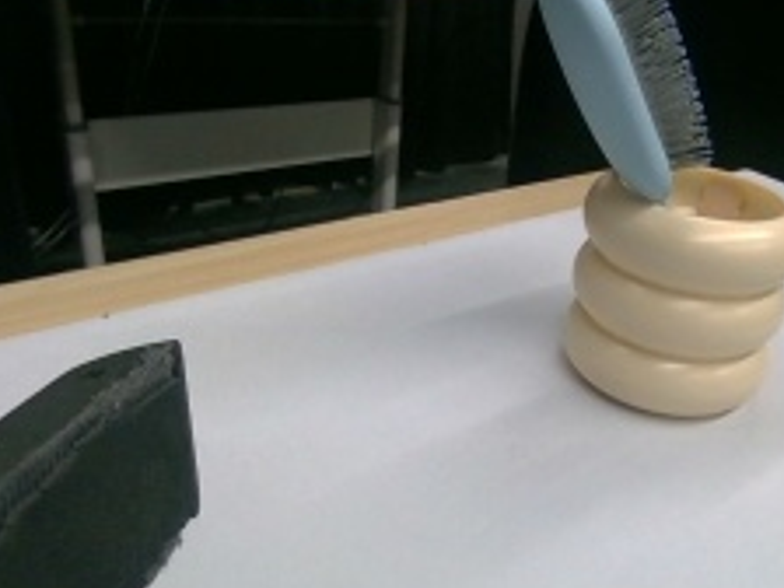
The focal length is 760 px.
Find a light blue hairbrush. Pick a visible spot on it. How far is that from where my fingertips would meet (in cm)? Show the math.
Where the fingertips would meet: at (561, 368), depth ≈ 11.4 cm
Light blue hairbrush: at (607, 12), depth ≈ 27.4 cm
Ahead = object depth - fingertip depth = 27.4 - 11.4 = 16.0 cm
Right of the fingertips ≈ 3.0 cm
Down from the fingertips ≈ -11.8 cm
Distance = sqrt(ahead^2 + right^2 + down^2) = sqrt(16.0^2 + 3.0^2 + (-11.8)^2) = 20.1 cm
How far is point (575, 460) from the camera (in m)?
0.327
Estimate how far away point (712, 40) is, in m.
1.575
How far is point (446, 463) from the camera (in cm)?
31.6
